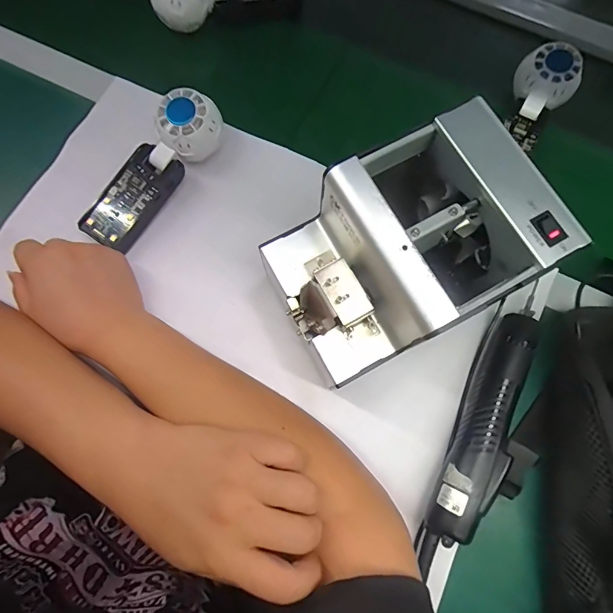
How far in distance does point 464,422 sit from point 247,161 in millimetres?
319

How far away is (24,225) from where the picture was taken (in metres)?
0.488

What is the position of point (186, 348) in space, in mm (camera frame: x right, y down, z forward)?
(-99, 35, 321)

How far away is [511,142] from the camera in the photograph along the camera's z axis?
0.257 m

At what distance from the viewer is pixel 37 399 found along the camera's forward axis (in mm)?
295

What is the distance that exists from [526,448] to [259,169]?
357mm

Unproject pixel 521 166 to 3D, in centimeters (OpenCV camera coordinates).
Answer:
(14.0, -9.1, 25.4)

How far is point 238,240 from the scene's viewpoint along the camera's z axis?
399 mm

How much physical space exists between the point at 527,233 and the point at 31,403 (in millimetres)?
367

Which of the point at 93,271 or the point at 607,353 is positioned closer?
the point at 93,271

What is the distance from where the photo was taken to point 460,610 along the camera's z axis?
12.48 inches

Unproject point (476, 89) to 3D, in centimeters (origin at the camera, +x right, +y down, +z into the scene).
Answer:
(28.3, -36.1, 64.8)

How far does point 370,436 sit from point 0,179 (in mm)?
397

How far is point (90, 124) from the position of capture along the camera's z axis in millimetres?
448

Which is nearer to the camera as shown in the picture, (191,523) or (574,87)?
(191,523)

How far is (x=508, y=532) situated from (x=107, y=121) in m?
0.604

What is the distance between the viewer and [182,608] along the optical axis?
0.268m

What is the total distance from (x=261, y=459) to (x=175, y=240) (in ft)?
0.807

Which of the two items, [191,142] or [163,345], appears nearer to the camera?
[163,345]

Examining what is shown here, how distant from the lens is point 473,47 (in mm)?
610

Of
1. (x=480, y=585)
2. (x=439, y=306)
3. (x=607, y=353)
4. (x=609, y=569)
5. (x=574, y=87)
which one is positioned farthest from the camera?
(x=574, y=87)

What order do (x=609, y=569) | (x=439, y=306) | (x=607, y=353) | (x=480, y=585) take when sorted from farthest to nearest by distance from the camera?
(x=607, y=353), (x=480, y=585), (x=609, y=569), (x=439, y=306)

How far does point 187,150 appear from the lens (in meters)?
0.380
